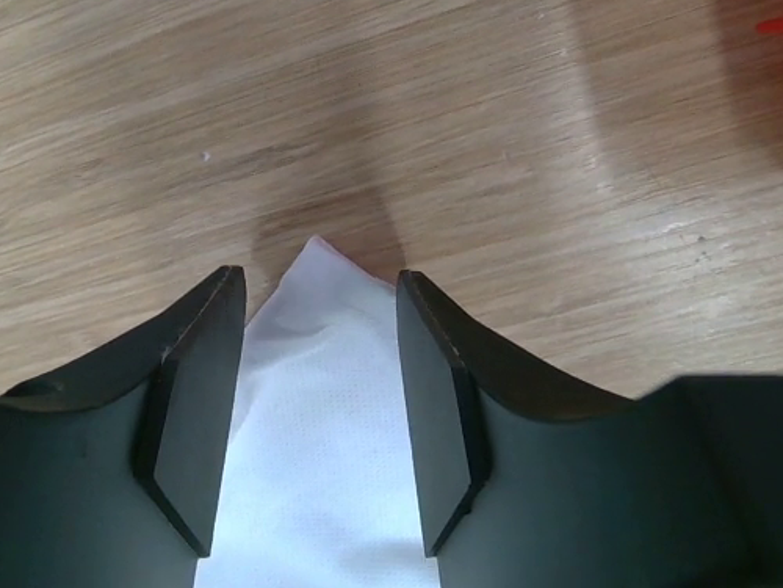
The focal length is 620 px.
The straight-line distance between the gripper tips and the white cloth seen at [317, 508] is 7.5cm.
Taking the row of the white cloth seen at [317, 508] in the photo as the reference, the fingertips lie above it.
